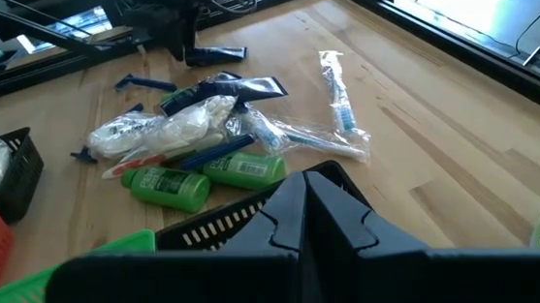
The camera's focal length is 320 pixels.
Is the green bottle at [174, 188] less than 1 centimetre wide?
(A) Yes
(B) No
(B) No
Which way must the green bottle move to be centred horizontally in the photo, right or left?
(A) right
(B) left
(A) right
